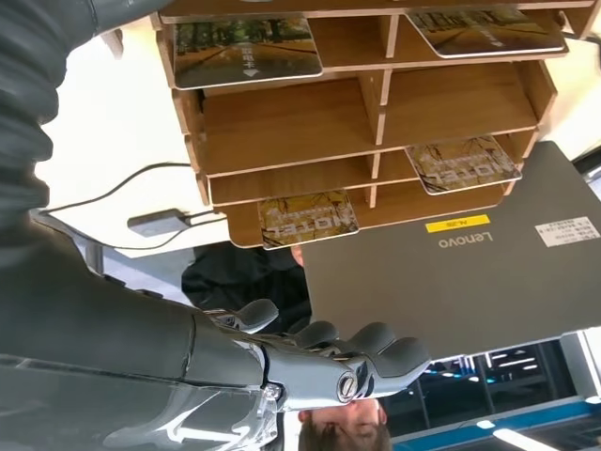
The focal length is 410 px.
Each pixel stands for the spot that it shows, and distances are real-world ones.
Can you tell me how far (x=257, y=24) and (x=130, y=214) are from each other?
404mm

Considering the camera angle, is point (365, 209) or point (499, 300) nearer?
point (365, 209)

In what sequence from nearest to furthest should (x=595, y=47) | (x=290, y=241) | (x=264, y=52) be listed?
(x=264, y=52) → (x=290, y=241) → (x=595, y=47)

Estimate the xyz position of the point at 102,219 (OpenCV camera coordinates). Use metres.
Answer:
(-0.240, -0.007, 0.505)

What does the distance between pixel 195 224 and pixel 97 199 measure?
156 mm

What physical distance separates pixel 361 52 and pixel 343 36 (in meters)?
0.01

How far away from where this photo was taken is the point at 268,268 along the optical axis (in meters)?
0.93

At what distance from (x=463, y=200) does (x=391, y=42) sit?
128mm

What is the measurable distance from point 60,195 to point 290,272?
0.58 m

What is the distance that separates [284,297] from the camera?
0.95 metres

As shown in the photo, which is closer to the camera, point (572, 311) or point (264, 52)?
point (264, 52)

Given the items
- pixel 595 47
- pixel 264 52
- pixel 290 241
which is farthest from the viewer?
pixel 595 47

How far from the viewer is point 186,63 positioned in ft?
0.49

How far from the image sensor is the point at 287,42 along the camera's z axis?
156mm

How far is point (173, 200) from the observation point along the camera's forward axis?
1.644 feet

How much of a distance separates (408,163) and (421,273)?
0.19 meters

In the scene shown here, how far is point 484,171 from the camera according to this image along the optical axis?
0.21 meters

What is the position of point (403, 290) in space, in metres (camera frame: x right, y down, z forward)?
(0.102, 0.065, 0.395)

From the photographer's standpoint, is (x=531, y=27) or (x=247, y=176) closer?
(x=531, y=27)

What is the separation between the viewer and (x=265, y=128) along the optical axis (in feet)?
0.75

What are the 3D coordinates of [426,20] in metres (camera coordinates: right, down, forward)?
(0.053, -0.086, 0.167)

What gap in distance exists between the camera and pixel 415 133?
226 mm

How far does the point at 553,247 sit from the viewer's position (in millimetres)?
405
